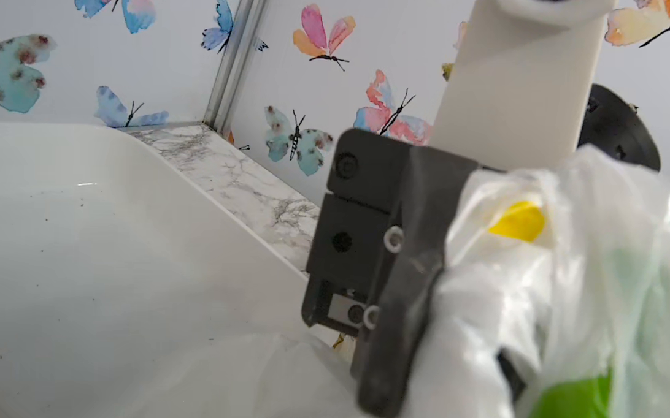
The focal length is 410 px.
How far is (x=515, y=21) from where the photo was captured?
9.7 cm

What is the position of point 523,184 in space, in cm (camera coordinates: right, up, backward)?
(3.2, 0.4, -6.7)

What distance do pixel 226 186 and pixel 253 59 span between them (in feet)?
0.940

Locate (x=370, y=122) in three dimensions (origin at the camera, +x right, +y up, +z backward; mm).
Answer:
(73, 147, -785)

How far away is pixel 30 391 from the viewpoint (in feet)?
1.064

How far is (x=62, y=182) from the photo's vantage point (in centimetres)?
50.4

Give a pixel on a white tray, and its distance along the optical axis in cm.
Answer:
(10,253), 41.7 cm

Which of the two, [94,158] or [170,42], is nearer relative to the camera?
[94,158]

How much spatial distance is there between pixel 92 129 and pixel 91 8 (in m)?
0.174

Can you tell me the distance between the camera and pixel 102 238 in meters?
0.478

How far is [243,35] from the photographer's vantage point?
80.5 cm

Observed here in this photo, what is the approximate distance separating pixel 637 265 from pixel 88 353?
402mm

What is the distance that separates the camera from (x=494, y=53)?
0.331ft

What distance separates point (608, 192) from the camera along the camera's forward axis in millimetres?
63

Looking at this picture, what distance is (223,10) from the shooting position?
767mm

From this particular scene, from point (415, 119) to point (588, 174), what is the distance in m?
0.707

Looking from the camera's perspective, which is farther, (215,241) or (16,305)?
(215,241)

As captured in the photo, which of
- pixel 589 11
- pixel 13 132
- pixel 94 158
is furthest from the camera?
pixel 94 158
